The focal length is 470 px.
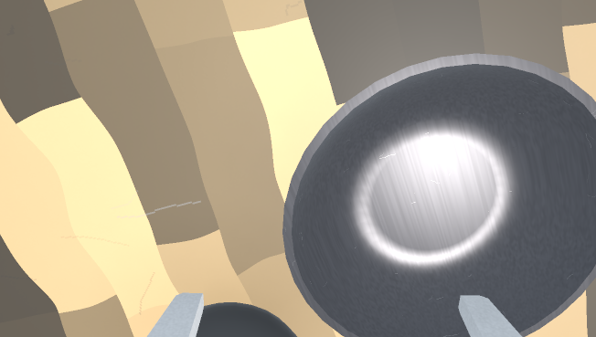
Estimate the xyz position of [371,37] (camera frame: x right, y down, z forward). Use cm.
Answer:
(2.5, -4.5, 16.0)

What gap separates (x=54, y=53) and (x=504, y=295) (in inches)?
7.37

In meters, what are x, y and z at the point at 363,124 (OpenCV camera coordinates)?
(0.022, -0.015, 0.158)

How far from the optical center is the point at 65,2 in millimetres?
155

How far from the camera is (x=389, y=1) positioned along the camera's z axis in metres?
0.156

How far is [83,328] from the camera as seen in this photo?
20.5cm

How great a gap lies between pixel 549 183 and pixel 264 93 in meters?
0.109

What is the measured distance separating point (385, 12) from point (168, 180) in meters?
0.099

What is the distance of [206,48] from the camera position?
161mm

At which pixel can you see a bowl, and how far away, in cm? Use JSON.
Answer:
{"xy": [453, 204], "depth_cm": 18.0}

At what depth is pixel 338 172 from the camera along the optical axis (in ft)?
0.554

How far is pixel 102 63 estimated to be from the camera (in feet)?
0.532

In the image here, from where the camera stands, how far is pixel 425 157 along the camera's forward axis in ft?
0.567

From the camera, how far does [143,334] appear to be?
0.678ft
